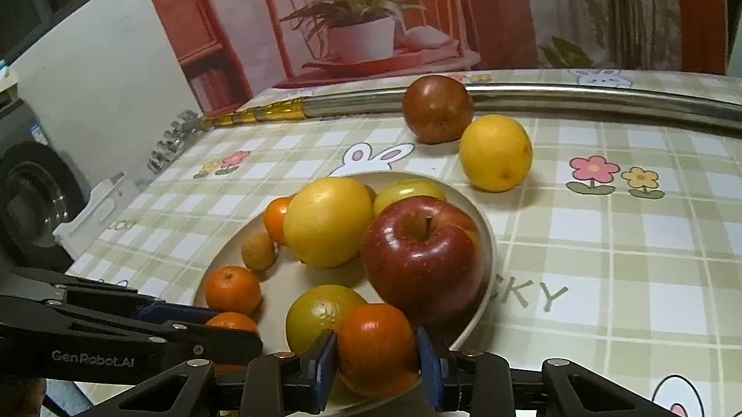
- Does `assert z(the glossy reddish-brown round fruit at (x=437, y=109)) >= z(the red apple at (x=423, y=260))` pass, with z the distance along the camera's optical axis?
= yes
- Would `dist(the glossy reddish-brown round fruit at (x=437, y=109)) > dist(the red apple)` evaluate to true, with dist measured from the camera?
= yes
